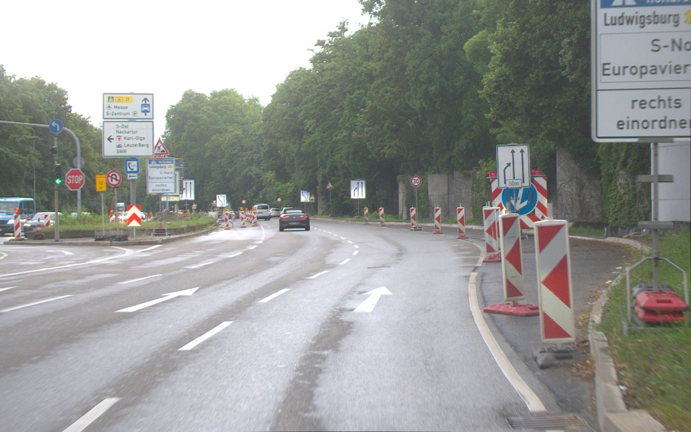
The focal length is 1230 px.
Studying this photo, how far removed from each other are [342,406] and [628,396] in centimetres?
198

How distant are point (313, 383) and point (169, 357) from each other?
6.96 feet

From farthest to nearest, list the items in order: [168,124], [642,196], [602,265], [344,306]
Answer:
[168,124]
[642,196]
[602,265]
[344,306]

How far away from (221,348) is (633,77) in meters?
4.86

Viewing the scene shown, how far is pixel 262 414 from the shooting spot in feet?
27.7

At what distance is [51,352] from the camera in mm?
11711

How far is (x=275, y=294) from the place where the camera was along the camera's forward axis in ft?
63.4

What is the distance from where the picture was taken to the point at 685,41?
12.1m

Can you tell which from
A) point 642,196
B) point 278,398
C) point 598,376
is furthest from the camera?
point 642,196

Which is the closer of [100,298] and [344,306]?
[344,306]

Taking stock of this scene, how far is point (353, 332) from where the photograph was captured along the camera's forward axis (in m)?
13.4

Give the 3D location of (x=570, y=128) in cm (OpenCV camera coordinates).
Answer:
(1003, -365, 5449)

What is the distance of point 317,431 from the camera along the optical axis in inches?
312

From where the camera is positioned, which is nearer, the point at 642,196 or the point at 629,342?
the point at 629,342

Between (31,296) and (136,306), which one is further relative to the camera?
(31,296)

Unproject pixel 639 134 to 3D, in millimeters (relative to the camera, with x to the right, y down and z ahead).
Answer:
(2944, -760, 12259)

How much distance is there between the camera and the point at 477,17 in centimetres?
7893

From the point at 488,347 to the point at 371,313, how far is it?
364 cm

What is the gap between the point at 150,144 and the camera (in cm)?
5091

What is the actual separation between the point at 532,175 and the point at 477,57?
34.9 m

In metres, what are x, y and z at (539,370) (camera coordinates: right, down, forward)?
(1.70, 1.36, 10.68)

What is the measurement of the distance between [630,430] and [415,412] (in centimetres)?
178

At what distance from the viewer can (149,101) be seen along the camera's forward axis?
167 feet
